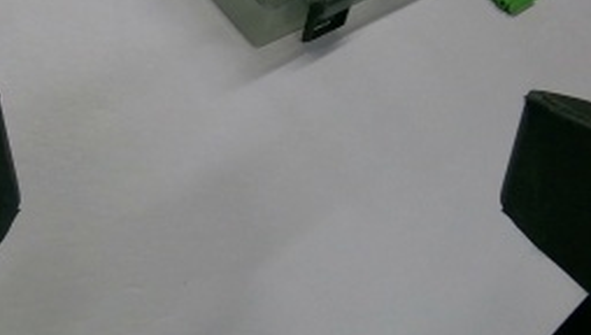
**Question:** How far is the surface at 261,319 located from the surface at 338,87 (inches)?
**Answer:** approximately 4.7 inches

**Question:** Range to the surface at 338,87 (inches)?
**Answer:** approximately 10.0 inches

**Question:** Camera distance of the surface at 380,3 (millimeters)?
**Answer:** approximately 291 millimeters

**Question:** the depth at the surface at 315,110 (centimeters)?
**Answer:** approximately 24.4 centimeters

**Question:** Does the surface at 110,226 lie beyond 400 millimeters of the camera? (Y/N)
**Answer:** N

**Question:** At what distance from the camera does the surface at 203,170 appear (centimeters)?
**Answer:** approximately 21.3 centimeters

